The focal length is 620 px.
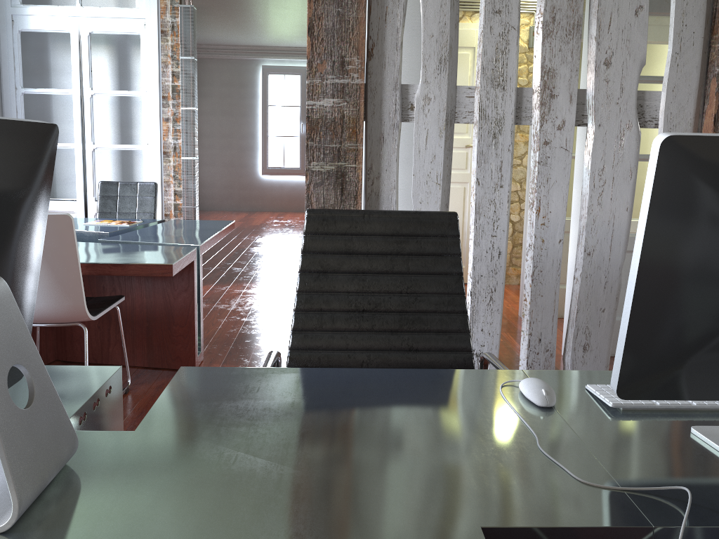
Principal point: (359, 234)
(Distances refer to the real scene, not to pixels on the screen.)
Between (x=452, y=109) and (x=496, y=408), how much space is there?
1.13 metres

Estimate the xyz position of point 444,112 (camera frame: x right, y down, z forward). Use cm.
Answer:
(27, -39, 197)

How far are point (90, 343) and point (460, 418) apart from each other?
2.83 metres

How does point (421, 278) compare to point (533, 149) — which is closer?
point (421, 278)

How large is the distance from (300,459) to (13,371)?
46 cm

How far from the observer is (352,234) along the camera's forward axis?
5.50ft

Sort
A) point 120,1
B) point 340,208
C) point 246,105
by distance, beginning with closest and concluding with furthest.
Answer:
point 340,208 → point 120,1 → point 246,105

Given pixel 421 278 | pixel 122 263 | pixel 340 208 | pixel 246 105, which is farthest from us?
pixel 246 105

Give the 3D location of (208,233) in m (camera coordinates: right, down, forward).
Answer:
(-0.92, -0.01, 3.80)

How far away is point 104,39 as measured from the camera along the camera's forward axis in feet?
17.3

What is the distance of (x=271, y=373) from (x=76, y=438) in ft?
1.43

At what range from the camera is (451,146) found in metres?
2.00

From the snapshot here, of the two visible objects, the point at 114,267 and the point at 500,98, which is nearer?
the point at 500,98

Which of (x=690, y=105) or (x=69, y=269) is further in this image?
(x=69, y=269)

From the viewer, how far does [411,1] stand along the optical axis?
2180 millimetres

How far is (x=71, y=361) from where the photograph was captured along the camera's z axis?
11.1 feet

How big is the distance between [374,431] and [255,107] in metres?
11.0

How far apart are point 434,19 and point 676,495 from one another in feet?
4.96

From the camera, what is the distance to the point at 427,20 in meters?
1.93

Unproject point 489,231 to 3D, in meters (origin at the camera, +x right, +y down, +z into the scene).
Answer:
(0.43, -0.01, 2.03)

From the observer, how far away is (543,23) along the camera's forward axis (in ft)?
6.39

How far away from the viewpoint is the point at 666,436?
1012 mm

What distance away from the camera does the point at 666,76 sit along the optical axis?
199cm
